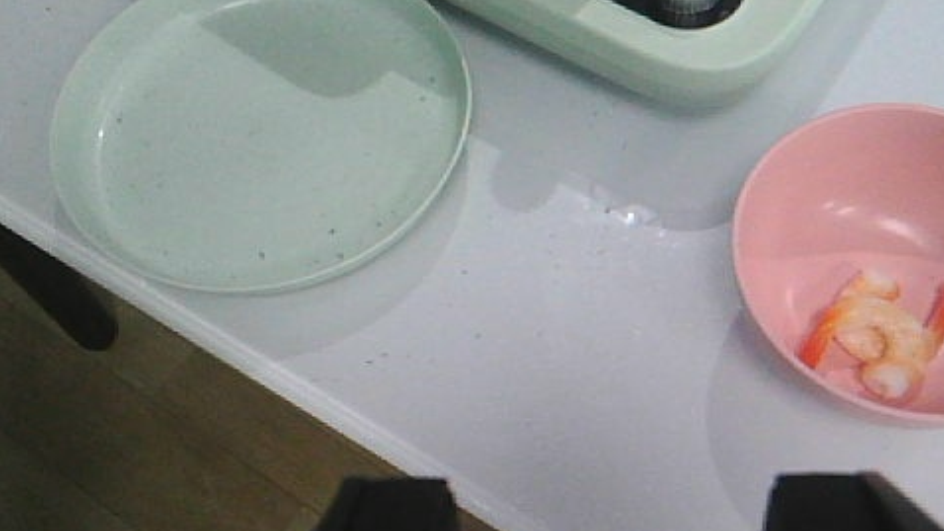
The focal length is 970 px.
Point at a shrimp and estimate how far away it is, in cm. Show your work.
Pixel: (893, 346)
Endpoints: (834, 302), (935, 352)
Span in pixels = √((935 - 834)² + (352 - 302)²) = 113 px
True span ≈ 4.4 cm
Depth = focal length × true span / span in pixels = 970 × 4.4 / 113 = 37.8 cm
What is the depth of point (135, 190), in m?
0.44
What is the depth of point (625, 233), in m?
0.43
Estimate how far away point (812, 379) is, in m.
0.34
